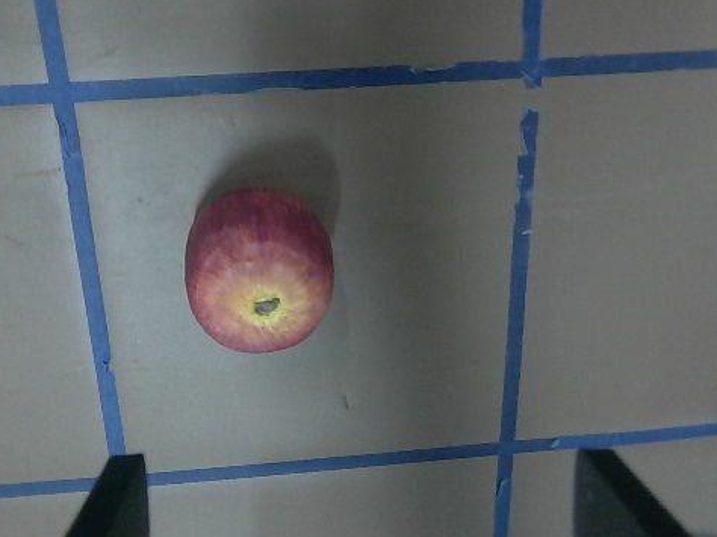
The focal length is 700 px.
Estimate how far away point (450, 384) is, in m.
0.426
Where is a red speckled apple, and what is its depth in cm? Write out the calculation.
Location: (259, 271)
Edge pixels: (259, 189), (259, 351)
Apparent size = 351 − 189 = 162 px
True size ≈ 7.9 cm
Distance from the camera = focal length × true size ÷ apparent size = 700 × 7.9 ÷ 162 = 34.1 cm
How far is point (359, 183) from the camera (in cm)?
37.7
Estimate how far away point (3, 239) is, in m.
0.371
